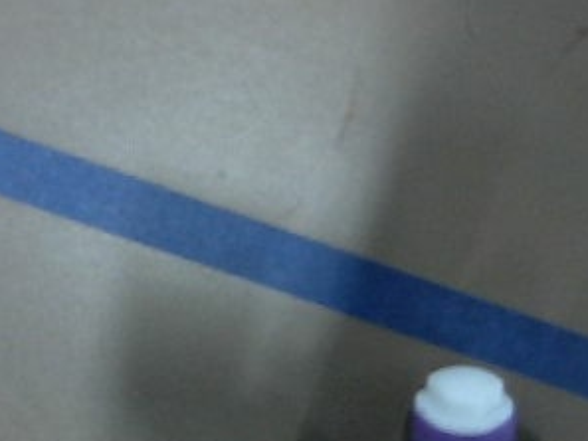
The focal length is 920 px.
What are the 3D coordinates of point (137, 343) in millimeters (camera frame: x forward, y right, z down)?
(155, -26, 20)

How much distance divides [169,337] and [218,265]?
0.01m

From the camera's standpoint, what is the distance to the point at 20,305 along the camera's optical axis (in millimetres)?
155

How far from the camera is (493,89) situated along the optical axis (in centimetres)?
14.2

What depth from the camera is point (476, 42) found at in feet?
0.46

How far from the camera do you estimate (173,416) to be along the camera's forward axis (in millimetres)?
157

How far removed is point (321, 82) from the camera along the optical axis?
143mm

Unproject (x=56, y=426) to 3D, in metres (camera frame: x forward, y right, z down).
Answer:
(0.159, -0.040, 0.035)

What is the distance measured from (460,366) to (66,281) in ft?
0.22

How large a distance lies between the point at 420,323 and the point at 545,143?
36mm

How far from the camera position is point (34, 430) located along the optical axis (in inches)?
6.28

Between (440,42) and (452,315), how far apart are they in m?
0.04

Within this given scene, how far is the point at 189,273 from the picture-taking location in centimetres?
15.2

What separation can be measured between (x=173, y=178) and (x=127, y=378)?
35 mm

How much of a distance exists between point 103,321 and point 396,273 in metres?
0.05

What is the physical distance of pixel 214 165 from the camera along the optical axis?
147mm

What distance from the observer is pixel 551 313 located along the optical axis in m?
0.15

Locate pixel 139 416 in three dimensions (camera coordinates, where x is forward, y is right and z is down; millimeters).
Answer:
(158, -26, 33)
